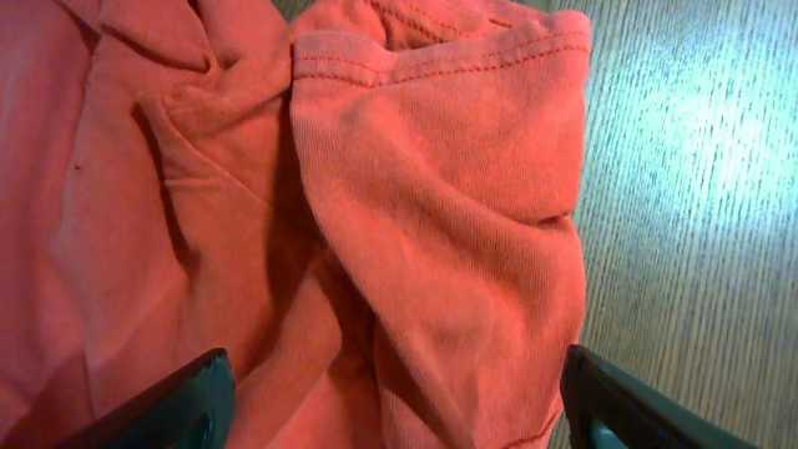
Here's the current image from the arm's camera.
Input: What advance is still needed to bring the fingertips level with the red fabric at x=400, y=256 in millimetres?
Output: 26
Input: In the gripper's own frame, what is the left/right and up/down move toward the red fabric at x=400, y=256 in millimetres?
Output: 1 to the right, then 16 up
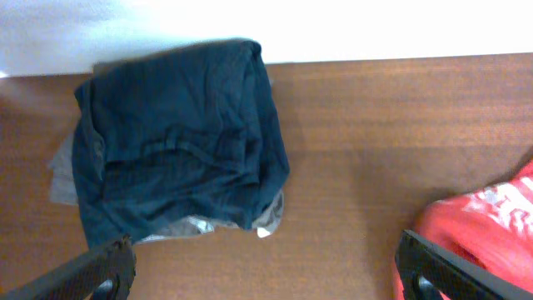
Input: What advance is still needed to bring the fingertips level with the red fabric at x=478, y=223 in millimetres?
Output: 183
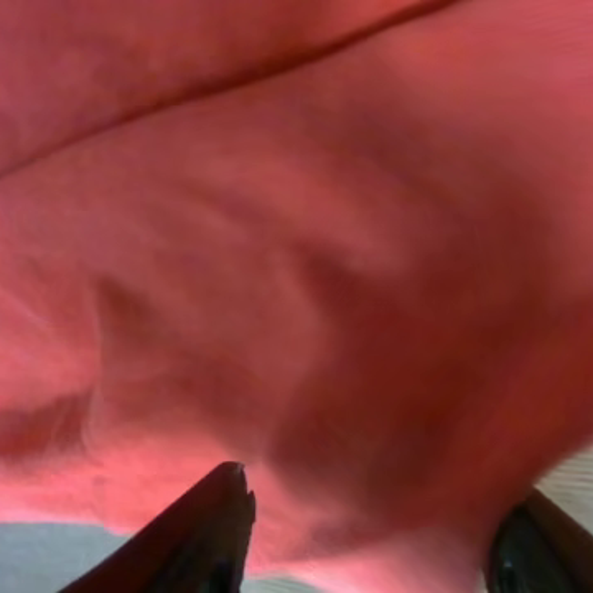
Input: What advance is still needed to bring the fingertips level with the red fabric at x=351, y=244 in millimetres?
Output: 38
